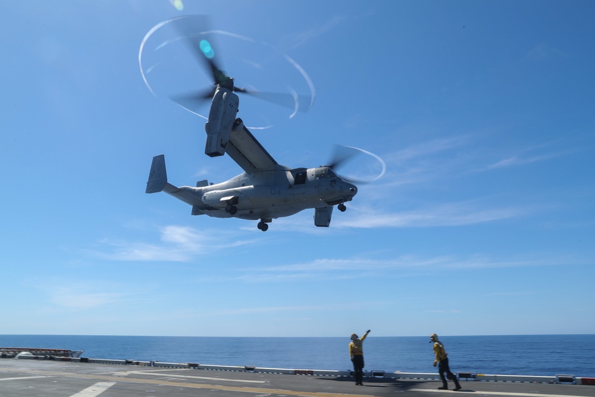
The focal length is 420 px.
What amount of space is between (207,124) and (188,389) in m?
15.4

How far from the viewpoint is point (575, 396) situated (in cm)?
1224

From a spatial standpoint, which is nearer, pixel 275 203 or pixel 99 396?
pixel 99 396

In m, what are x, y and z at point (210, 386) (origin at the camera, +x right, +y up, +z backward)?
(-3.39, -7.32, -16.52)

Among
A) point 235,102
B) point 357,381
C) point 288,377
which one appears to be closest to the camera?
point 357,381

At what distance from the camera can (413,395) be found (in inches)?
522

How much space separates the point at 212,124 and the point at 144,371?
47.1 ft

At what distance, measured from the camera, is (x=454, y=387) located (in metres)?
14.8

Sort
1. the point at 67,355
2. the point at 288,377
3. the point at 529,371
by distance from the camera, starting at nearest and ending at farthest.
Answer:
the point at 288,377 < the point at 67,355 < the point at 529,371

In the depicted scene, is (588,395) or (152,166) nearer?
(588,395)

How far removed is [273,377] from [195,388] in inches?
207

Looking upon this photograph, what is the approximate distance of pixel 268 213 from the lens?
31203 mm

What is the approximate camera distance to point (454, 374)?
49.0 ft

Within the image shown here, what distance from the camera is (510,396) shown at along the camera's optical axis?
1273 cm

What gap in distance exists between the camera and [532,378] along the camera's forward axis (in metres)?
16.2

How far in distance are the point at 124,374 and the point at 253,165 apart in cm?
1548

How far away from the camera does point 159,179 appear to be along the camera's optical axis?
33844 millimetres

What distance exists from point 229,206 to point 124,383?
1498 centimetres

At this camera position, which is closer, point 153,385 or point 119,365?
point 153,385

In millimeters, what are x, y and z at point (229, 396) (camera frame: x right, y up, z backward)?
(-2203, -6387, -13711)

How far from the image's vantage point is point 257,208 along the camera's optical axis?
3033 cm

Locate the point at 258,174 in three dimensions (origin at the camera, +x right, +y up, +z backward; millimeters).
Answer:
(-2767, 1690, -30109)

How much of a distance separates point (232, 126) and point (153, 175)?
10684 millimetres
